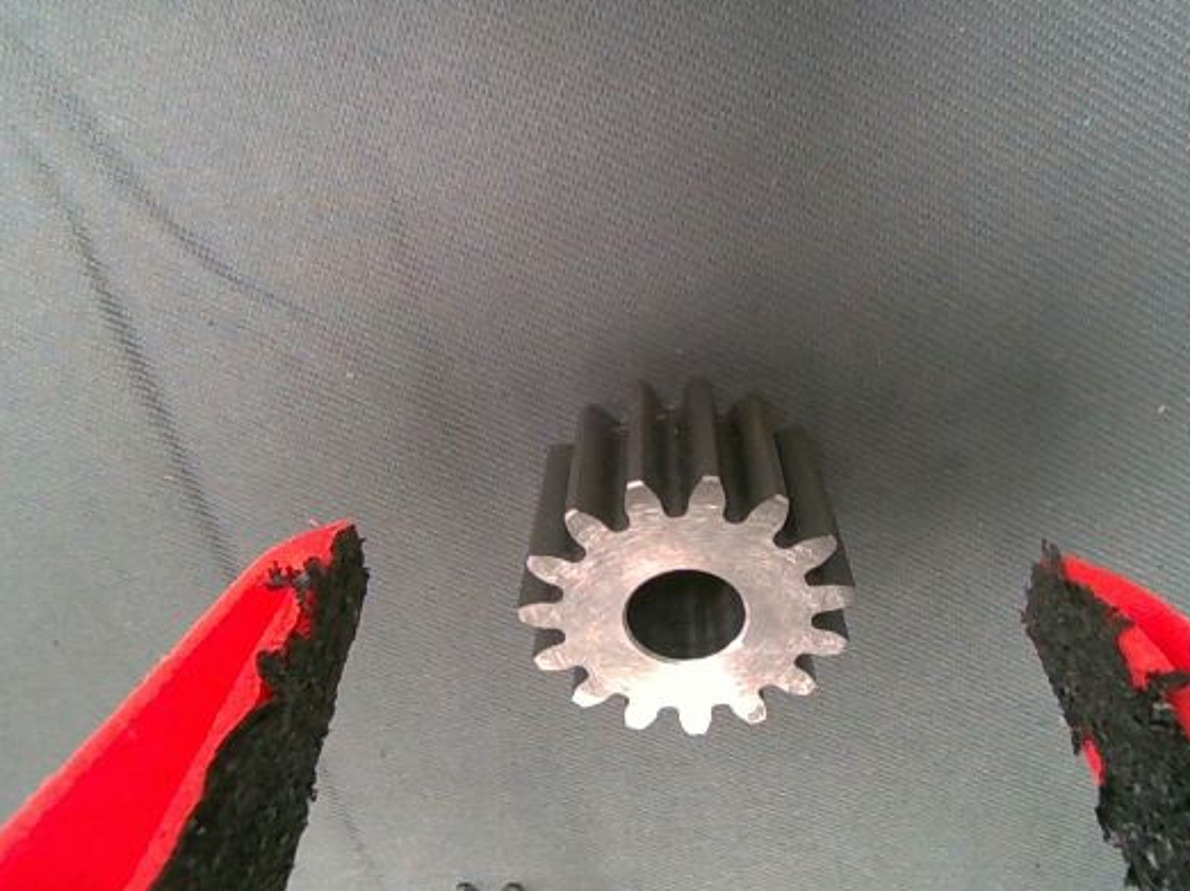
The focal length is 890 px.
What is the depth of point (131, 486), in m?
0.140
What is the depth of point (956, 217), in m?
0.117
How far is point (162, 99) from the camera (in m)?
0.112
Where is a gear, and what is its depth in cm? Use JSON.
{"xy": [689, 582], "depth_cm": 12.1}
